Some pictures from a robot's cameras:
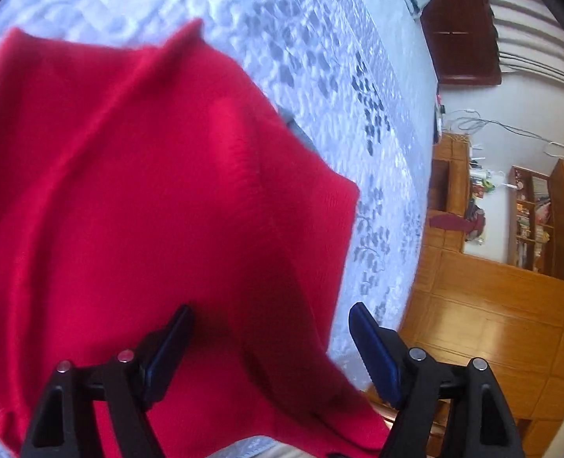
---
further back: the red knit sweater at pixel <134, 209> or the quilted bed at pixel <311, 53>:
quilted bed
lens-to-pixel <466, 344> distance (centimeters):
126.5
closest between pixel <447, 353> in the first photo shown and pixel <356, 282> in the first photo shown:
pixel <356, 282> in the first photo shown
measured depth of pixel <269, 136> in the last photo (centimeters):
15.0
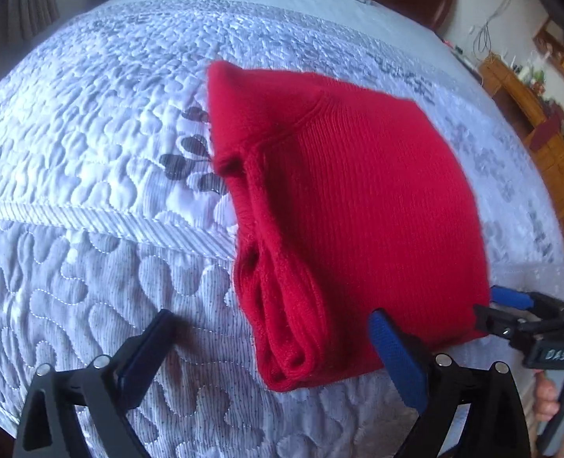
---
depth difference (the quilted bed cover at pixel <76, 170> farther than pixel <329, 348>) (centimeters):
2.7
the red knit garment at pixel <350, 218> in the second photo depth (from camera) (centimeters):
13.0
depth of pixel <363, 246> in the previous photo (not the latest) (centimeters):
38.2
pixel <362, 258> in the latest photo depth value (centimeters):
12.3
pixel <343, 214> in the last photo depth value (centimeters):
13.0
